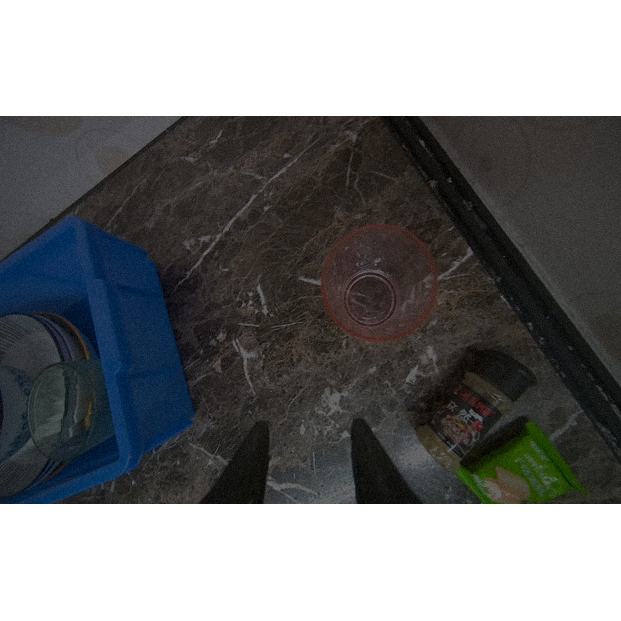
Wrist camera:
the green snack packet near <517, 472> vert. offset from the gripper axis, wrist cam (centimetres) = down by 11.6
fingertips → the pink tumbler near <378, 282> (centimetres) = 19.1
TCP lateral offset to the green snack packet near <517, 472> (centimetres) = right by 18.1
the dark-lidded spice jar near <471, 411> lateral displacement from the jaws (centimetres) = right by 13.9
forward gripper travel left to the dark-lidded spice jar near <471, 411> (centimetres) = 6.6
